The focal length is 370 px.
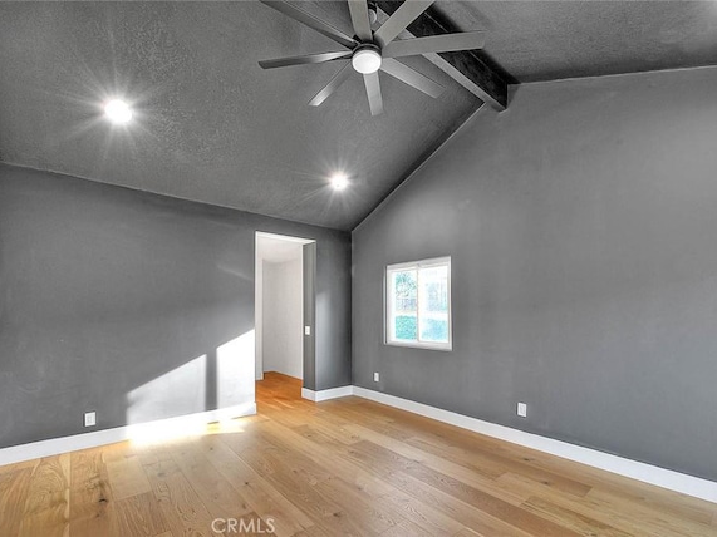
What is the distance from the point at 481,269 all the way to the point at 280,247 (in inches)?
142

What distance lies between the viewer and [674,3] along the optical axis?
7.47 feet

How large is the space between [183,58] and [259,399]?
4456 millimetres

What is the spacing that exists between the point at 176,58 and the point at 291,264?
5.08 m

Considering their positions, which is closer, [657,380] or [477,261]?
[657,380]

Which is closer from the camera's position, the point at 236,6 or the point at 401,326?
the point at 236,6

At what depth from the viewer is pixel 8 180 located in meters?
3.37

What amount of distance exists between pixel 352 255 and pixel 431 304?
5.57 ft

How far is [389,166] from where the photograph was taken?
4696 mm

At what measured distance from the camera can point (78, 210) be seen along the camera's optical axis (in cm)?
370

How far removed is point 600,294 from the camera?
10.6 ft

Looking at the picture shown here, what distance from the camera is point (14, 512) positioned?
8.18 feet

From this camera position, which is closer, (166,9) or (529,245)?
(166,9)

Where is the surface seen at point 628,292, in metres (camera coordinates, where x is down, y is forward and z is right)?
(0.20, 3.08, 2.24)

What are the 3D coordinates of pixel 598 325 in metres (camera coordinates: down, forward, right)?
(0.50, 3.23, 2.09)

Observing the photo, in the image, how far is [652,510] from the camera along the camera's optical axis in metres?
2.52

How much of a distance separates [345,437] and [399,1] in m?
3.98

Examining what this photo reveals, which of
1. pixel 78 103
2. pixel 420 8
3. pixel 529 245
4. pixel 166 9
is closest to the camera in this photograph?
pixel 420 8

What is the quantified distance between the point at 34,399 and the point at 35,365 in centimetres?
30

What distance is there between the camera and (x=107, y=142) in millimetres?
3415

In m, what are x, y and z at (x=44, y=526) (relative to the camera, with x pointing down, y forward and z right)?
(1.63, 2.34, -1.98)

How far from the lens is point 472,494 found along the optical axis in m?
2.70

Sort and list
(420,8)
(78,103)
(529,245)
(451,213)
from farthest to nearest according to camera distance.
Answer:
(451,213)
(529,245)
(78,103)
(420,8)
